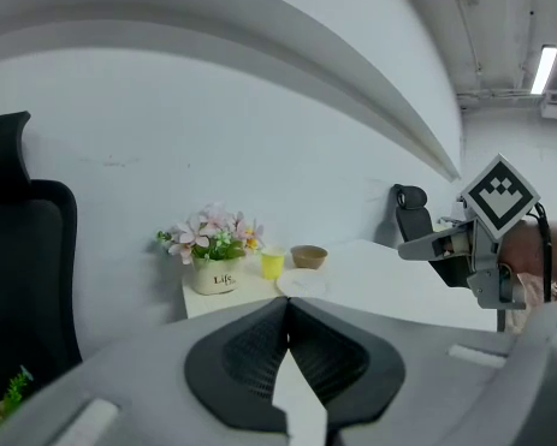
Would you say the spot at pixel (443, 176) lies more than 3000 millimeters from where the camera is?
No.
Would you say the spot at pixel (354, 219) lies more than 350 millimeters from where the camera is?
Yes.
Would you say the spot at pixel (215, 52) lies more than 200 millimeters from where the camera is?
Yes.
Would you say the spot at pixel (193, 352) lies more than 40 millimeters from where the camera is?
Yes.
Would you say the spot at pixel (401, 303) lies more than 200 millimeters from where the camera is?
Yes.
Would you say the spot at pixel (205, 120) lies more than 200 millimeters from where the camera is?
Yes.
